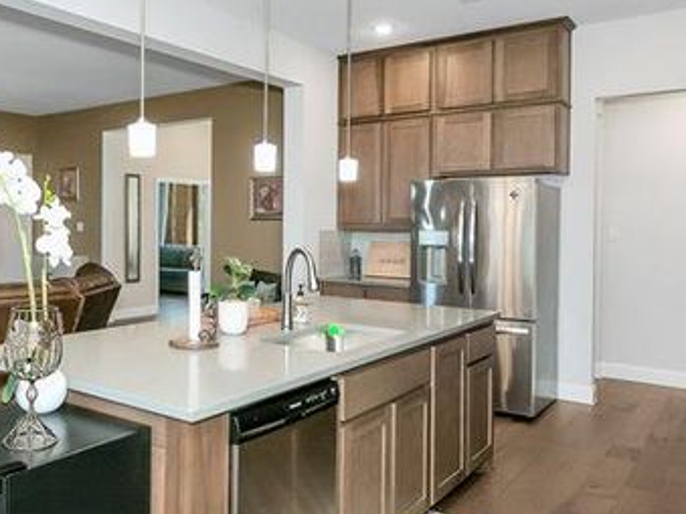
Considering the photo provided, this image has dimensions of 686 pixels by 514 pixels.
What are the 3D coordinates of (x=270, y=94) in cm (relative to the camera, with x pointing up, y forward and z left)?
(155, 669, 78)

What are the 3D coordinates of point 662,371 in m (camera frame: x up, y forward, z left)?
(-0.97, 6.49, -2.53)

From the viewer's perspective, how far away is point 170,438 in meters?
1.75

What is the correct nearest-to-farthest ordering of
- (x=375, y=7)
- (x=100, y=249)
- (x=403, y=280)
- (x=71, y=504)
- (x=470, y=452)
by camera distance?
(x=71, y=504)
(x=470, y=452)
(x=375, y=7)
(x=403, y=280)
(x=100, y=249)

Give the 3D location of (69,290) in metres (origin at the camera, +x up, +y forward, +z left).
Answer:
(-0.21, 4.11, 1.74)

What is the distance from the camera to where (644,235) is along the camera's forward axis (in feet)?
21.5

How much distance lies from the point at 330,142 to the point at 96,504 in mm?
4943

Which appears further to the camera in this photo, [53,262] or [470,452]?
[470,452]

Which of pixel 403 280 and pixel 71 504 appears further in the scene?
pixel 403 280

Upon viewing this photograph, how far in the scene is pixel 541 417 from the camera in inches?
207

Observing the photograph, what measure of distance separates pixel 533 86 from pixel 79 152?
562 cm

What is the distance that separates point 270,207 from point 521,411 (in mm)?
3043

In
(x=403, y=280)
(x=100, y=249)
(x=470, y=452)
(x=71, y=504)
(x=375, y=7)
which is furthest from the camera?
(x=100, y=249)

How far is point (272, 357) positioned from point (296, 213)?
11.6ft

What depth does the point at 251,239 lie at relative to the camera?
7.02 m

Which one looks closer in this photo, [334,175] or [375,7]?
[375,7]

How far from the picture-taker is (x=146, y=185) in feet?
28.9

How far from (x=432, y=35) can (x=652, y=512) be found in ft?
12.2

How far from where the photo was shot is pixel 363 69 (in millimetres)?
6155

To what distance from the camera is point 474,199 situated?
5.34m

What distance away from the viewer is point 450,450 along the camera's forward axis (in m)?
3.41

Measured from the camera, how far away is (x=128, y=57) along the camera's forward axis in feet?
19.7

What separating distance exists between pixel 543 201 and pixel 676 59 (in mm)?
1318
